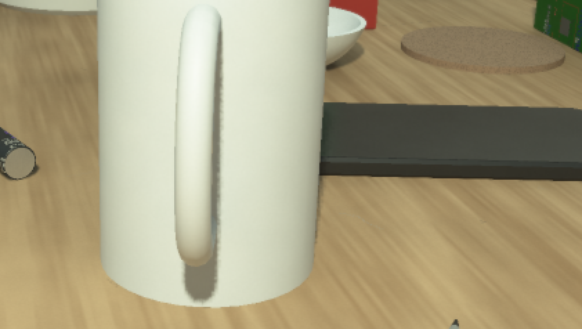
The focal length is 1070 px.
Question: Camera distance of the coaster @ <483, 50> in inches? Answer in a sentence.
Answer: The range from the camera to the coaster @ <483, 50> is 24.6 inches.

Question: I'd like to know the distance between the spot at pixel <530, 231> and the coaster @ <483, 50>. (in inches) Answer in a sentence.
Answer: The segment joining the spot at pixel <530, 231> and the coaster @ <483, 50> has a length of 9.6 inches.

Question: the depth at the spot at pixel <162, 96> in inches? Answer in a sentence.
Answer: Seen from the camera, the spot at pixel <162, 96> lies at a depth of 12.1 inches.

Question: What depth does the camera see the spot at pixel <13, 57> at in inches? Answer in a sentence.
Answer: From the lens, the spot at pixel <13, 57> is about 23.0 inches away.

